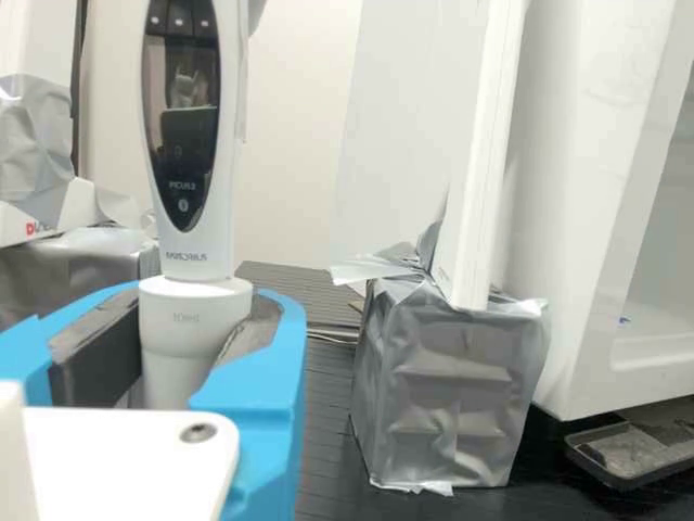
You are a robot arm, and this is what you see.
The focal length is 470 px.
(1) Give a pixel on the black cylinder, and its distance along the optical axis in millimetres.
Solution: I can't spot any black cylinder.
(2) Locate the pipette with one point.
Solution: (187, 244)
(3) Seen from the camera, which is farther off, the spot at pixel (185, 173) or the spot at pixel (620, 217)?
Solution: Farther: the spot at pixel (620, 217)
